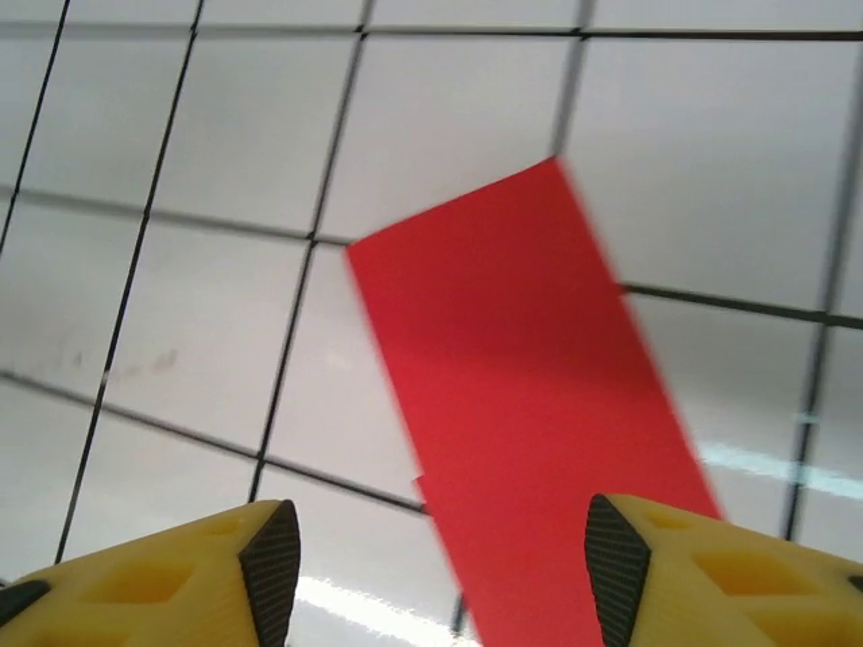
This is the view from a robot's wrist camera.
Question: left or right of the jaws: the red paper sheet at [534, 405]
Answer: right

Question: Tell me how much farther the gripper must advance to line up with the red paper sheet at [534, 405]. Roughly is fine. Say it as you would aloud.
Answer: ten centimetres

